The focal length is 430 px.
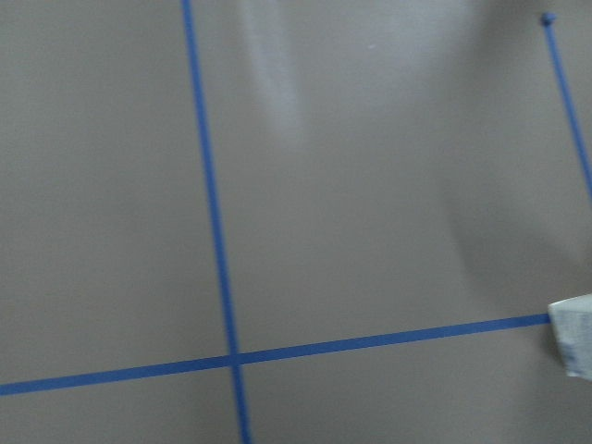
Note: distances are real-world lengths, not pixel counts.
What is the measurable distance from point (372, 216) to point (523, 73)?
0.242 metres

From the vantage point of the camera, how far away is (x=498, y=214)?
1.482ft

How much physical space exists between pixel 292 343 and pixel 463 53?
1.189 ft

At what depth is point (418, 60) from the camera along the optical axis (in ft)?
1.531

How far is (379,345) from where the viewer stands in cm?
42.0

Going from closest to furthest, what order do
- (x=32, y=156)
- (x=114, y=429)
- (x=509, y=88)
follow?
(x=114, y=429) < (x=32, y=156) < (x=509, y=88)

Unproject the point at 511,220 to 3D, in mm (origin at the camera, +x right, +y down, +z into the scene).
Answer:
(227, -4, 452)

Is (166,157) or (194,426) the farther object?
(166,157)

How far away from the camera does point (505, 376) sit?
426mm

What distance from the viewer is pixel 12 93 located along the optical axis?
0.423m

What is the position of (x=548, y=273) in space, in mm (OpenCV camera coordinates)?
(262, 51, 447)

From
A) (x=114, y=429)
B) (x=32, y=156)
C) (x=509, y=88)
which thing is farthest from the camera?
(x=509, y=88)

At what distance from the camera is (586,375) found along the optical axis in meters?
0.403

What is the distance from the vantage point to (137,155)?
42.4 cm

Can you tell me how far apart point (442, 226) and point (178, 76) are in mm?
312

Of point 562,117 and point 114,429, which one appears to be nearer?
point 114,429

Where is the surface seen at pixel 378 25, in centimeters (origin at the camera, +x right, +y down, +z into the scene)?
(9.0, -21.7, 46.9)

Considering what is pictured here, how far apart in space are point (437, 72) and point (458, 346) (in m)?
0.289

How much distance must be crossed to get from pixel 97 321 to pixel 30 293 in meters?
0.067

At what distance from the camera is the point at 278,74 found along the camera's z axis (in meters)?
0.450

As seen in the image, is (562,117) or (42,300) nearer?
(42,300)

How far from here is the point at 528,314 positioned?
43.8 centimetres

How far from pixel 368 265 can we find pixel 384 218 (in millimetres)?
50
